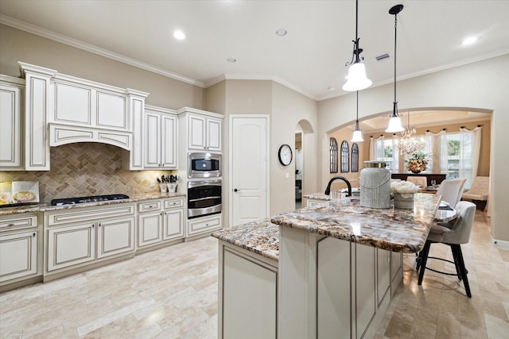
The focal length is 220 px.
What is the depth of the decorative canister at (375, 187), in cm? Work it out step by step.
Opposite edges: (375, 161), (375, 208)
Actual size ≈ 30.9 cm
Apparent size = 208 - 161 = 47 px
Distance from the camera = focal length · actual size / apparent size = 220 · 30.9 / 47 = 144.6 cm
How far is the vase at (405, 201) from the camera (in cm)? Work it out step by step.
Opposite edges: (393, 201), (414, 201)
Actual size ≈ 13.3 cm
Apparent size = 414 - 393 = 21 px
Distance from the camera = focal length · actual size / apparent size = 220 · 13.3 / 21 = 139.3 cm
